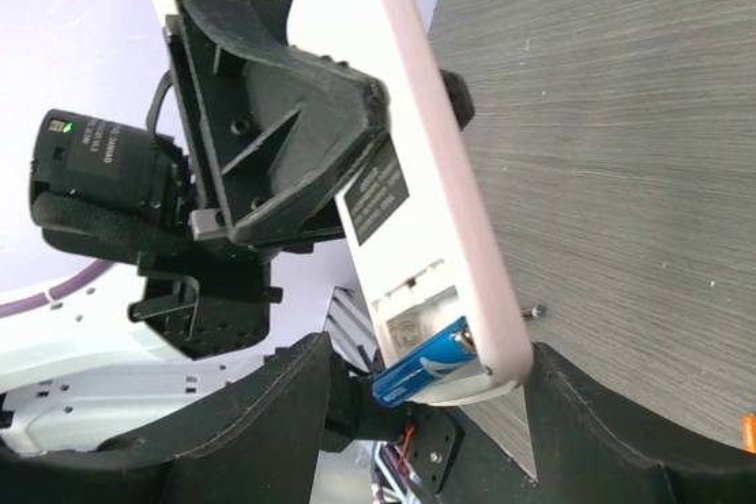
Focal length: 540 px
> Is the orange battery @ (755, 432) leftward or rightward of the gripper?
Right!
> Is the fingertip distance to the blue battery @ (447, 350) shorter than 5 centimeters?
yep
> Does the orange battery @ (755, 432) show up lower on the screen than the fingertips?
Yep.
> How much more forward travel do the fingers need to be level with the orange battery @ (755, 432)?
Something like 0.028 meters.
